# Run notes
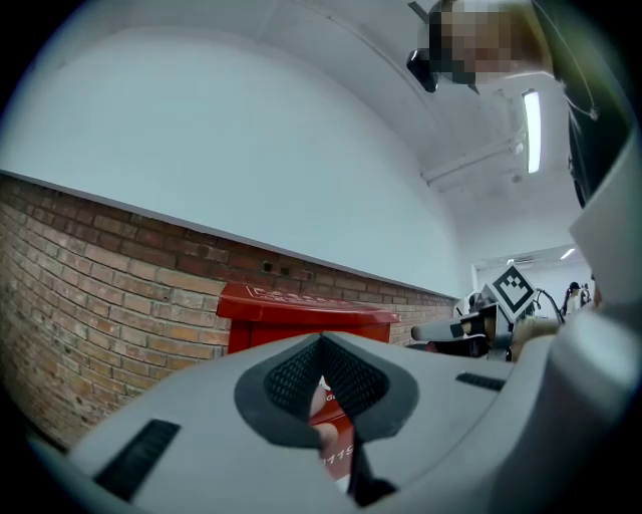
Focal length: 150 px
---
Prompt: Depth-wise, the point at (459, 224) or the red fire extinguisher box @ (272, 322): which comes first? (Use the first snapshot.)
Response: The red fire extinguisher box @ (272, 322) is the nearer one.

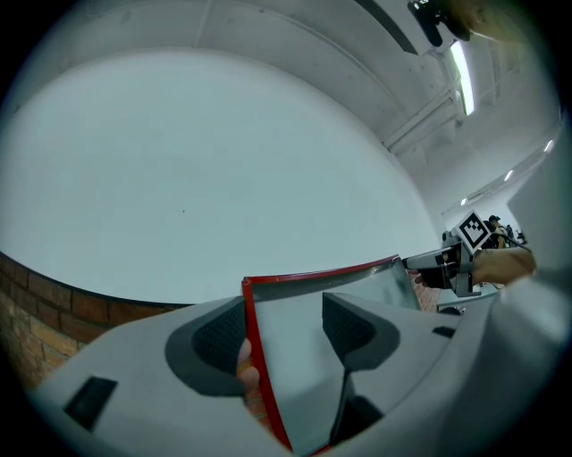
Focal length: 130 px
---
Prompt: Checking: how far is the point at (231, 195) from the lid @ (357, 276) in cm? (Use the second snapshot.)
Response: My estimate is 23.8cm.

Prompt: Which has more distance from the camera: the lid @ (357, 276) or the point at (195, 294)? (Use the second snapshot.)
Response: The lid @ (357, 276) is the more distant one.

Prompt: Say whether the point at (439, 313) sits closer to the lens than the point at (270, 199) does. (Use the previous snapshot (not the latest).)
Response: no

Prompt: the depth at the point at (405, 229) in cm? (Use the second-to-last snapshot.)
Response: 102.7cm from the camera.

